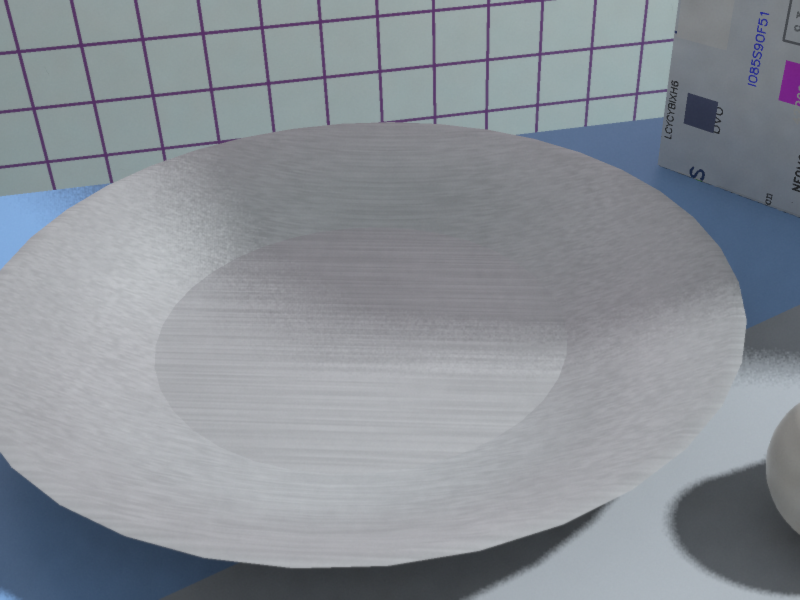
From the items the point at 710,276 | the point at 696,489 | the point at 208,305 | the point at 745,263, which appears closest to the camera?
the point at 696,489

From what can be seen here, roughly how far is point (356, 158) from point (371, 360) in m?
0.099

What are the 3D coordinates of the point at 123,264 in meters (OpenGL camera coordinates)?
(-0.082, 0.011, -0.290)

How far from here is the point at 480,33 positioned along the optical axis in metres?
0.573

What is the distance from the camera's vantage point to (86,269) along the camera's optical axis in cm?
28.3

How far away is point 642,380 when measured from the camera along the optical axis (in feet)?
0.771

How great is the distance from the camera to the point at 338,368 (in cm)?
25.8

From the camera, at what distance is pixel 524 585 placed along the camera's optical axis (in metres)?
0.203

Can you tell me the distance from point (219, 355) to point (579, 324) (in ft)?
0.323

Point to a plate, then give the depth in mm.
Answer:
[361,344], 267 mm

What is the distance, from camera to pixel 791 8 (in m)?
0.299

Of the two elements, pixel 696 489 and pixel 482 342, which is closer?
pixel 696 489

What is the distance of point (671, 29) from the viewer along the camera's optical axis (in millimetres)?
596

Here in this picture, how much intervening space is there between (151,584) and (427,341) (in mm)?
97

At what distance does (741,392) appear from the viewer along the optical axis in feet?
0.824

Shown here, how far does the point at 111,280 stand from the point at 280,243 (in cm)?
5.5

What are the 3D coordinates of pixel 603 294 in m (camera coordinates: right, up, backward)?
(0.057, 0.002, -0.274)

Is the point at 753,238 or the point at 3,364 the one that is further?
the point at 753,238
